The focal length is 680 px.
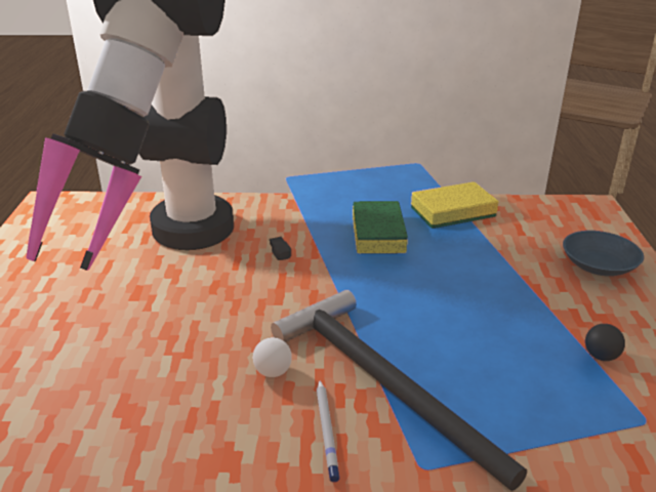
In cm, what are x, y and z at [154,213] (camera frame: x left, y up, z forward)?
(25.6, 4.8, 100.6)

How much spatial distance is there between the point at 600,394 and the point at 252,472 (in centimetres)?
37.9

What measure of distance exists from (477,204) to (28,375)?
0.664 metres

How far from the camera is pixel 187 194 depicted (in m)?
0.963

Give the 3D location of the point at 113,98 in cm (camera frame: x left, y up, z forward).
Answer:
(19.7, 13.5, 62.9)

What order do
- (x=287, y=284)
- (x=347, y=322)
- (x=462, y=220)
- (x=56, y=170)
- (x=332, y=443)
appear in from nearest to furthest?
(x=56, y=170) → (x=332, y=443) → (x=347, y=322) → (x=287, y=284) → (x=462, y=220)

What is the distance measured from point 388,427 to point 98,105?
1.375 ft

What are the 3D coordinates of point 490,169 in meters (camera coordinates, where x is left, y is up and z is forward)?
(-0.358, 0.168, 1.505)

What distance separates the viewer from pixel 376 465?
653mm

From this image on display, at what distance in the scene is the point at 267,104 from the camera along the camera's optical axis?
4.690 feet

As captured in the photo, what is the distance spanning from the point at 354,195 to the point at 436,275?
0.850ft

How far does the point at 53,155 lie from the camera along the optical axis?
1.956 feet

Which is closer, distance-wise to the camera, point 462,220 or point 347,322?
point 347,322

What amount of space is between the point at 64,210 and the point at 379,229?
506mm

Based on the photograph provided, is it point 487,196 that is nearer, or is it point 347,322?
point 347,322

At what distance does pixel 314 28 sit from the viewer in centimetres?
134.8

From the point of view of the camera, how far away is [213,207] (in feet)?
3.307

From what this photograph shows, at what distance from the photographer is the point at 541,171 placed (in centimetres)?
150.7

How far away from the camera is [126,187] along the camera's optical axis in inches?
27.11

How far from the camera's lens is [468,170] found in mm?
1506

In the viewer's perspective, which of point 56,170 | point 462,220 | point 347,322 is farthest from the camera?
point 462,220

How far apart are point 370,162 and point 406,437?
0.896 m

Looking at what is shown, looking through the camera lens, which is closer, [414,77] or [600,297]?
[600,297]
